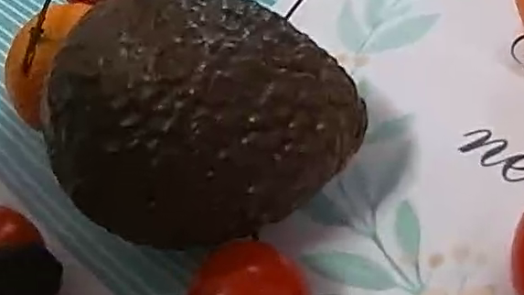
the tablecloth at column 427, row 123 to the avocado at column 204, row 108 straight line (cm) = 7.5
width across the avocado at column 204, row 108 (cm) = 6.0
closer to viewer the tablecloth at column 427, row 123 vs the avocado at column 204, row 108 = avocado
